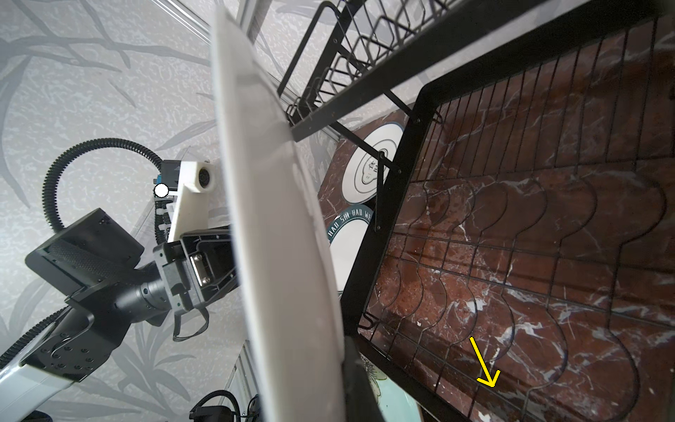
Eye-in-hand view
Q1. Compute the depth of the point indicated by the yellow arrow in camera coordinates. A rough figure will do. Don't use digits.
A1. Twenty-four centimetres.

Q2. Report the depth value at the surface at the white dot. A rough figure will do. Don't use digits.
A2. Twenty-five centimetres.

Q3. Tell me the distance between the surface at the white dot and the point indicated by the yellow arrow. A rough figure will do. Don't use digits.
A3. Thirty-nine centimetres.

